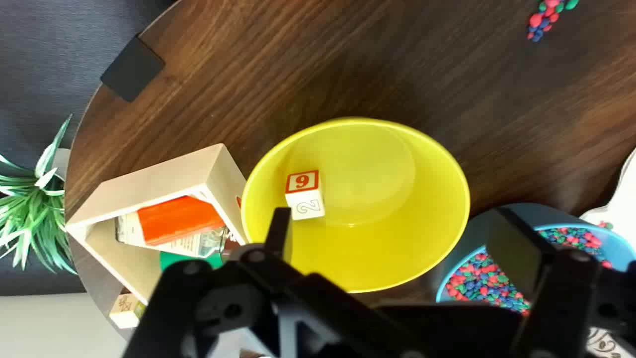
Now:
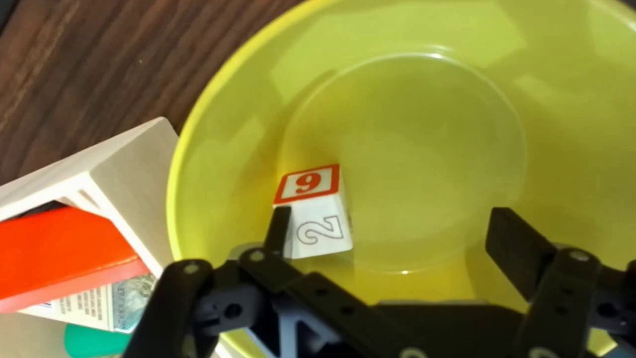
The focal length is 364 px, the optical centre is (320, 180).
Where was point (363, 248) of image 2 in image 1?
[331, 213]
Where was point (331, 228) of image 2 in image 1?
[314, 205]
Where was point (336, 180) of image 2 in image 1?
[317, 181]
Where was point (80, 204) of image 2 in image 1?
[199, 197]
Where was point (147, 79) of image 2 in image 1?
[215, 124]
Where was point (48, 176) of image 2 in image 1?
[168, 179]
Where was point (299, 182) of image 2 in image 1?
[297, 180]
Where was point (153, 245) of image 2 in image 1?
[229, 215]
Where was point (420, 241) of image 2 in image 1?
[362, 209]
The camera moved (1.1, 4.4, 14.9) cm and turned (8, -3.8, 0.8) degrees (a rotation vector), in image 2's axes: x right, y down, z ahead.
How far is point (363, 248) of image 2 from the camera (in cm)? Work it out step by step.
Match in image 1: (331, 213)
Lens distortion: small
With the camera's turn undone = (331, 213) rotated by (-8, 3.8, -0.8) degrees = (357, 265)
Disparity in y = 265 - 248 = 17 px
Pixels from centre = 265 - 180 = 85 px
Depth = (focal length × move down - pixels from centre × move ahead) / disparity = (364 × 4.4 - 85 × 14.9) / 17 = (1601.6 - 1266.5) / 17 = 335.1 / 17 = 19.7 cm
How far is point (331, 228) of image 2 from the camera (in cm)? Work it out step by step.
Match in image 1: (314, 205)
Lens distortion: small
With the camera's turn undone = (314, 205) rotated by (-8, 3.8, -0.8) degrees = (339, 257)
Disparity in y = 257 - 228 = 29 px
Pixels from centre = 257 - 180 = 77 px
Depth = (focal length × move down - pixels from centre × move ahead) / disparity = (364 × 4.4 - 77 × 14.9) / 29 = (1601.6 - 1147.3) / 29 = 454.3 / 29 = 15.7 cm
